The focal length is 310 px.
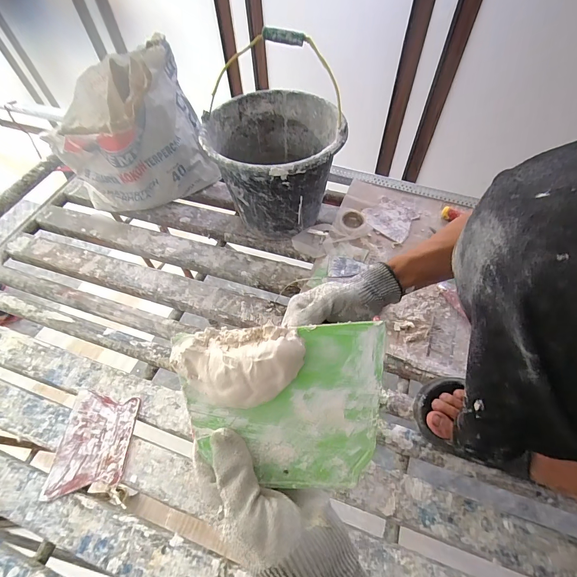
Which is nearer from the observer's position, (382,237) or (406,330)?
(406,330)

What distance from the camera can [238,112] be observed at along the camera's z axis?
2.194 ft

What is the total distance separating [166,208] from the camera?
2.669 feet

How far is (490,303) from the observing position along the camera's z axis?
21.2cm

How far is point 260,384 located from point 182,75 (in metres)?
2.513

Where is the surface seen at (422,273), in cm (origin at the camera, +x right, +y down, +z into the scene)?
(17.4, -1.9, 40.8)

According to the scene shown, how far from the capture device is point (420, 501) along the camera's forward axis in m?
0.473

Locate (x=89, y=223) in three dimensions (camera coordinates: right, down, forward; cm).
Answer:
(-49.9, -16.3, 78.9)

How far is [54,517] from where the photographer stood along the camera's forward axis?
47.6 centimetres

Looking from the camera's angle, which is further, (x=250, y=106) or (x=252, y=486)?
(x=250, y=106)

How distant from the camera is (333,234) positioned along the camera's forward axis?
74.5 cm

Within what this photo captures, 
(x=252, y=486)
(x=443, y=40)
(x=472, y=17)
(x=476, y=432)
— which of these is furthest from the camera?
(x=443, y=40)

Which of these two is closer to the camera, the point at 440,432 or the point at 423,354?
the point at 440,432

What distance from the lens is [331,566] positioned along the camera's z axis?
0.216 meters

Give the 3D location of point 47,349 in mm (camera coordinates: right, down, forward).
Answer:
(-482, 123, 629)

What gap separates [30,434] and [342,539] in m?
0.579

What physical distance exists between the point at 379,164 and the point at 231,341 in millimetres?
2780

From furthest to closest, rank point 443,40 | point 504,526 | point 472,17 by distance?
point 443,40 → point 472,17 → point 504,526

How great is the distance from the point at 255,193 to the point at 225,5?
4.908 ft

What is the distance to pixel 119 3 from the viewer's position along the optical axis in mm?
1783

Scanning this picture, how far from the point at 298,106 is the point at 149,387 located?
0.639m

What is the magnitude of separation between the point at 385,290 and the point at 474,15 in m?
2.123

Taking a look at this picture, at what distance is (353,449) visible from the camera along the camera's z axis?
0.780 ft
